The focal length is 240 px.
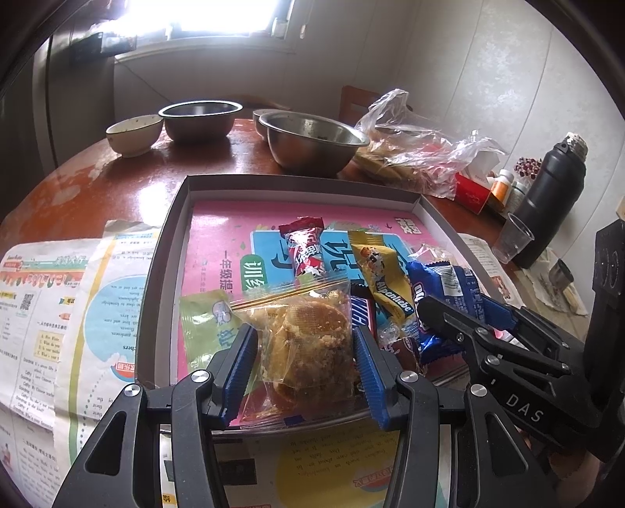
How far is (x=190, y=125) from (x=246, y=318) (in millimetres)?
377

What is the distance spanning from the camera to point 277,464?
10.2 cm

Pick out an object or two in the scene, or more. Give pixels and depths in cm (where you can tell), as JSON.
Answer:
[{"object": "black flask", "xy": [547, 199]}, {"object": "grey shallow box", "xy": [171, 250], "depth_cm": 16.5}, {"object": "yellow Alpenliebe packet", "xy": [386, 277], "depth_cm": 16.5}, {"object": "red candy", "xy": [307, 250], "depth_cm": 17.8}, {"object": "small ceramic bowl", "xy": [134, 132], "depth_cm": 26.3}, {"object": "green sachet", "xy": [203, 324], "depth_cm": 14.3}]

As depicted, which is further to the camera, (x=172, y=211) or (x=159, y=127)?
(x=159, y=127)

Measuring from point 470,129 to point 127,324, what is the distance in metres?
1.178

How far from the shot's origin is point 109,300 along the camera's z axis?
0.140 m

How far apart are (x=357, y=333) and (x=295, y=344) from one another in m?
0.031

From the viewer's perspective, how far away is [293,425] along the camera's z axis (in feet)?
0.303

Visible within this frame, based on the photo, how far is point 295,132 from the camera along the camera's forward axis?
373mm

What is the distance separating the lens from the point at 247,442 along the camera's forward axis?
0.108m

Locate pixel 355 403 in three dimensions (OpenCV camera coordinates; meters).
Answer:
(0.024, 0.069, 0.107)

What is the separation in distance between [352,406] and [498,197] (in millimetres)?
599

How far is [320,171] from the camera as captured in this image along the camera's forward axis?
1.080 ft

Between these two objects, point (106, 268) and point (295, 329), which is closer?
point (295, 329)

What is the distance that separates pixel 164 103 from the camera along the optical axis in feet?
2.696

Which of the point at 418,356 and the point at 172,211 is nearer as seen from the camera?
the point at 418,356

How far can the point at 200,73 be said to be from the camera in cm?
78.4

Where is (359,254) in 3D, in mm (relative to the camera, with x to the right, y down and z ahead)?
(36, -9, 166)
